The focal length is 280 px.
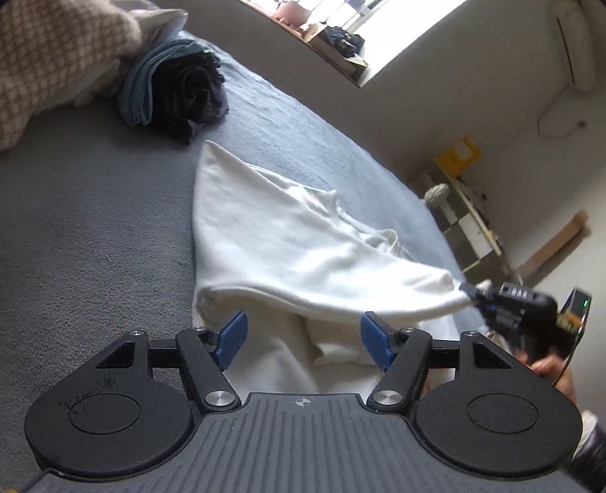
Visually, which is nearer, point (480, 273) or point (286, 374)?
point (286, 374)

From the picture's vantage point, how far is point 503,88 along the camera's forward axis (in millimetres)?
1342

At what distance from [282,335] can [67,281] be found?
166mm

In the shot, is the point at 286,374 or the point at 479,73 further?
the point at 479,73

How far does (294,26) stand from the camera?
4.290 ft

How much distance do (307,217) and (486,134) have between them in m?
2.000

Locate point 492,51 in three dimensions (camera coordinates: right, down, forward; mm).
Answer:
(1164, -1228, 1139)

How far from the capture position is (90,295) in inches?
5.63

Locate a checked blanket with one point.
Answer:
(49,57)

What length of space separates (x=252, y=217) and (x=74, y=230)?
6.79 inches

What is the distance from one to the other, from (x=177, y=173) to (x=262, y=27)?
1220mm

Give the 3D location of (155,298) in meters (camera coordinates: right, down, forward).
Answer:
(-0.105, 0.034, 0.177)

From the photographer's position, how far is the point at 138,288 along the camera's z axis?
0.171 metres

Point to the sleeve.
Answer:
(341, 288)

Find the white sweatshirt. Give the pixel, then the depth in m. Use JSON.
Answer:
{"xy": [273, 243], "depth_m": 0.276}

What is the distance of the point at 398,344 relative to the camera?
0.094 meters

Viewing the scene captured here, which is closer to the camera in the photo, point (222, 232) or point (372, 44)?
point (222, 232)

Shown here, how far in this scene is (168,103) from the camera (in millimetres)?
257

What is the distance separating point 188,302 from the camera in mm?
194

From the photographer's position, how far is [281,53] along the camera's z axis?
1140 mm
